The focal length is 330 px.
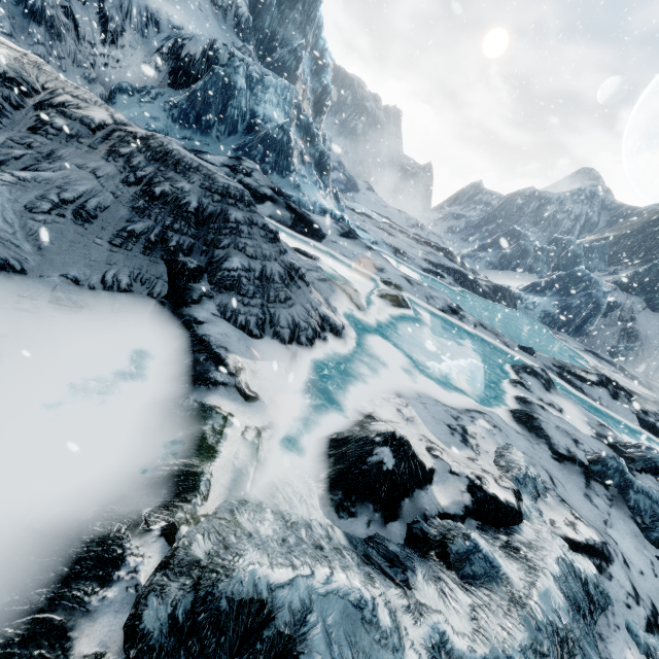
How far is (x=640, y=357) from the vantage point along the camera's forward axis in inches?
1115

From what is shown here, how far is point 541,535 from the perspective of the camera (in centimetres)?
334

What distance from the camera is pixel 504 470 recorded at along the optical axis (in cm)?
425

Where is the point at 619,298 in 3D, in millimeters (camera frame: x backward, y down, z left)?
(-32812, -3127, -28865)

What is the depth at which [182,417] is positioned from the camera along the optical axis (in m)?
2.90

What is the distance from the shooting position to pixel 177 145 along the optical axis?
585 centimetres

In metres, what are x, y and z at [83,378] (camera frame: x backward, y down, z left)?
(-2.98, 0.44, 2.22)

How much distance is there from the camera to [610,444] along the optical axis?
6895 mm

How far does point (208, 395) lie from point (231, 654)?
1.96 metres

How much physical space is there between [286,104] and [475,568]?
70.5ft

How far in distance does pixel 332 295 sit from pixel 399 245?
18.5 metres

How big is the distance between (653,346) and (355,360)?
119 feet

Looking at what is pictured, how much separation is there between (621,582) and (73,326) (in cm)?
632

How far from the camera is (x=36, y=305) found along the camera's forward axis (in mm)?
3230

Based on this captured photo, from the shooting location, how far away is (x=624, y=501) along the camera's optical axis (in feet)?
16.9

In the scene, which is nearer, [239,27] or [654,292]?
[239,27]

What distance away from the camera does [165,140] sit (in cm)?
566

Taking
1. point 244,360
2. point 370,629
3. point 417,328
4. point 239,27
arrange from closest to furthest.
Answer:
1. point 370,629
2. point 244,360
3. point 417,328
4. point 239,27

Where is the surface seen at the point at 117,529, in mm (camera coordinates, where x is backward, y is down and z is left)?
(-1957, 1190, 1257)

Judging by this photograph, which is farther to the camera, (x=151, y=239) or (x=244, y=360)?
(x=151, y=239)

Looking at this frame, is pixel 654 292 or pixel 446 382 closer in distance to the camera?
pixel 446 382

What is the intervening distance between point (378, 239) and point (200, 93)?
11.9 meters

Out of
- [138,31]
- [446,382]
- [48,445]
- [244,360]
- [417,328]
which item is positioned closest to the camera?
[48,445]
